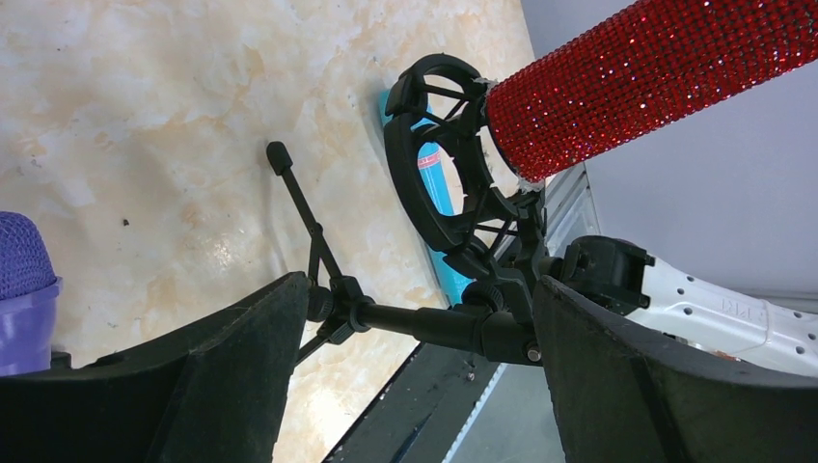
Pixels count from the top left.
* **depth of the red microphone at <677, 53> (meters):** 0.11
* **the purple microphone at <29, 282> distance (gripper tips) (meters):** 0.15
* **hand lateral shift for the red microphone at <677, 53> (meters; use signs: + is right):** 0.07
